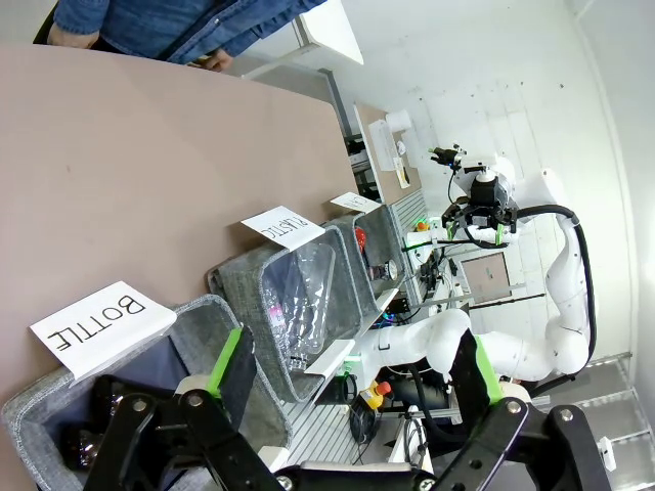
How far off is the surface at (396, 191) from the can basket at (381, 230)?
Answer:
Approximately 1.24 meters.
Camera-to-can basket at (381, 230) range?
Answer:
About 1.05 meters.
Depth to the surface at (595, 234), please.
Answer:
The camera is 2.87 meters from the surface at (595, 234).
Next, the distance between the surface at (139, 84) and the surface at (363, 309).
Answer:
They're about 0.62 meters apart.
